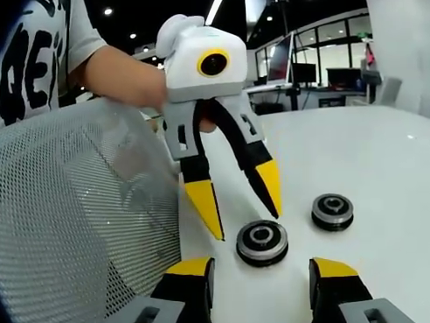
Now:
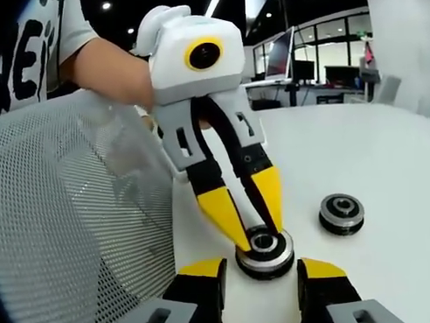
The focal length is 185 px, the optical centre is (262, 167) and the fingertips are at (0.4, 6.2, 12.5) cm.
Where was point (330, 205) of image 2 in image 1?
[321, 204]
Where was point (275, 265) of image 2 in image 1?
[271, 254]
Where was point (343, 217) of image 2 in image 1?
[333, 214]
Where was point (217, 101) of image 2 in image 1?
[223, 104]
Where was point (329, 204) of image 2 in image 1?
[321, 203]
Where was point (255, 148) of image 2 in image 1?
[257, 144]
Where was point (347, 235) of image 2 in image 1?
[337, 230]
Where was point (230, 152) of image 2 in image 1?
[235, 149]
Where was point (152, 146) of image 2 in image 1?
[158, 150]
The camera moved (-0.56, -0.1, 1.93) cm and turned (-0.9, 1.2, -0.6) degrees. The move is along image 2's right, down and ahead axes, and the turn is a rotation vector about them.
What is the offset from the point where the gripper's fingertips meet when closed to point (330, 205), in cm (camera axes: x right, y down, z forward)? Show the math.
Same point in image 1: (321, 204)
Lens distortion: too large to triangulate
Depth ≈ 15.6 cm
Right of the camera ≈ 6.2 cm
Down from the camera ≈ 3.4 cm
From the fingertips = (right, down, depth) - fingertips = (6.2, 3.4, 15.6) - (0.4, 6.2, 12.5) = (5.8, -2.8, 3.1) cm
Would the fingertips close on that exact spot? no
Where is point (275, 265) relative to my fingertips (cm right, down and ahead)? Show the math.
Same point in image 1: (271, 254)
Lens distortion: too large to triangulate
Depth ≈ 10.8 cm
Right of the camera ≈ 0.9 cm
Down from the camera ≈ 6.4 cm
From the fingertips = (right, down, depth) - fingertips = (0.9, 6.4, 10.8) - (0.4, 6.2, 12.5) = (0.5, 0.2, -1.7) cm
Would the fingertips close on that exact spot? yes
